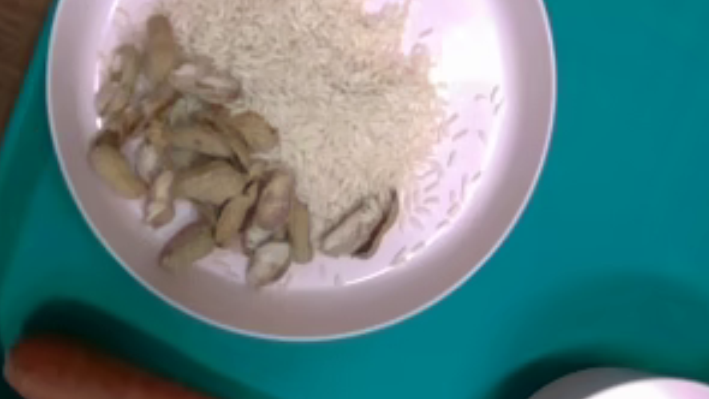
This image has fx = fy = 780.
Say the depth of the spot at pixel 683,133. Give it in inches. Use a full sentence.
The spot at pixel 683,133 is at a depth of 13.0 in.
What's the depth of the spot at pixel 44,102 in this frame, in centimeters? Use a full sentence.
From where the picture was taken, the spot at pixel 44,102 is about 28.6 cm away.
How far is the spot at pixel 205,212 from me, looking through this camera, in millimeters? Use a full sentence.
Seen from the camera, the spot at pixel 205,212 lies at a depth of 293 mm.
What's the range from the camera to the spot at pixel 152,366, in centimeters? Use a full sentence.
From the viewpoint of this photo, the spot at pixel 152,366 is 31.0 cm away.
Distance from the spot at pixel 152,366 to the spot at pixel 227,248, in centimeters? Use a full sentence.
Going straight from the spot at pixel 227,248 to the spot at pixel 152,366 covers 5.9 cm.
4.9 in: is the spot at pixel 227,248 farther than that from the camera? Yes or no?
Yes.
